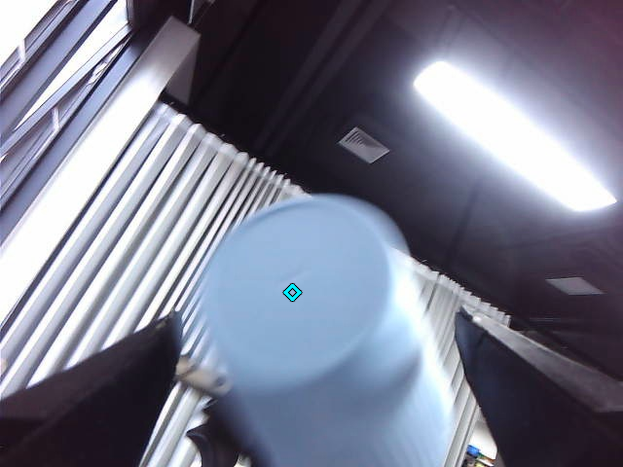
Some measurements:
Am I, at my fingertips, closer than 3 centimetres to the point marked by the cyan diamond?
yes
